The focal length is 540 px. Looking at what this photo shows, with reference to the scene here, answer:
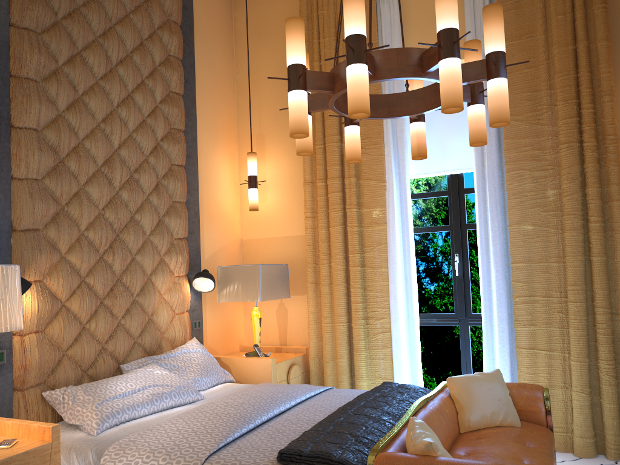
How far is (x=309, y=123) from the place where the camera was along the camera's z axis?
2754mm

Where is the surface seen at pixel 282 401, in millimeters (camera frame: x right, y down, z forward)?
(-162, 927, 3162)

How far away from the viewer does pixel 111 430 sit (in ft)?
9.57

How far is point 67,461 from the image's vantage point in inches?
105

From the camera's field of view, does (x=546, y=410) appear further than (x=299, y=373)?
No

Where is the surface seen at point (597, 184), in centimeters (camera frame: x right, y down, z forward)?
(197, -40, 367)

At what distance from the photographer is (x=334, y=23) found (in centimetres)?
462

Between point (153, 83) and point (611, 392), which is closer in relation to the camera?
point (611, 392)

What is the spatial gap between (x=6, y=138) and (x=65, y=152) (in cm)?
36

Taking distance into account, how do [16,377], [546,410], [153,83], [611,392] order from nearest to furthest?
[16,377] → [546,410] → [611,392] → [153,83]

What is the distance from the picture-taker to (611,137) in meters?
3.66

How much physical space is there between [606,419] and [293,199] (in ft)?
9.75

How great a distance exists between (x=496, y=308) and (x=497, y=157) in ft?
3.72

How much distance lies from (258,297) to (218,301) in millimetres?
384

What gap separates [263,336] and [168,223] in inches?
59.5

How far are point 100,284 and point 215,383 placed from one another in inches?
42.9

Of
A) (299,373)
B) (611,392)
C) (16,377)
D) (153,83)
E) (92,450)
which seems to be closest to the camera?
(92,450)

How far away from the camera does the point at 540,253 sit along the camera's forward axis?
3882 mm

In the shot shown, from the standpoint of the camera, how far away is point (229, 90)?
16.9 ft

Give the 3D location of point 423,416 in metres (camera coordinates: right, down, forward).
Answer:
(0.57, 0.87, 2.69)

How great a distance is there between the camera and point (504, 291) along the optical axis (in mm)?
3964

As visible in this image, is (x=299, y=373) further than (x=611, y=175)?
Yes

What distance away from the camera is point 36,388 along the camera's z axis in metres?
3.02
